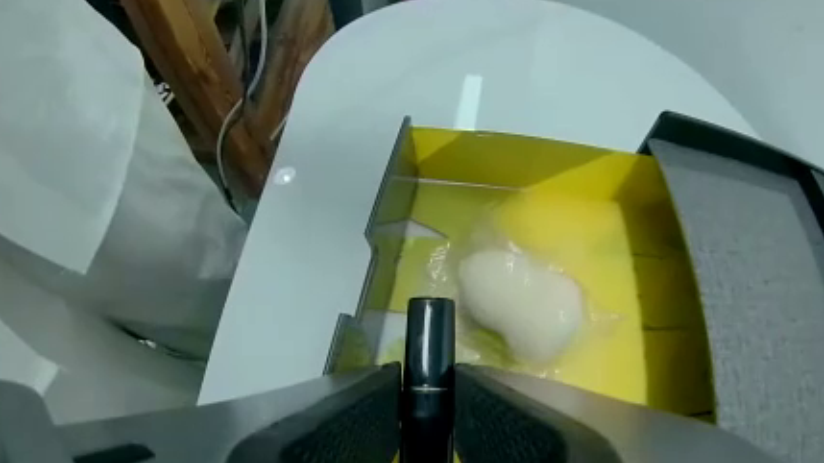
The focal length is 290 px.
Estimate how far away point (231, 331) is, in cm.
14.9
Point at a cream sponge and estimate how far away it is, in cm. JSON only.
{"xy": [519, 296], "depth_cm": 11.1}
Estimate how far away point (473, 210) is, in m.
0.186
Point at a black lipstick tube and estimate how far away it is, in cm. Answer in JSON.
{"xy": [429, 341], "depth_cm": 11.7}
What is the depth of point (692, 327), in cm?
13.3
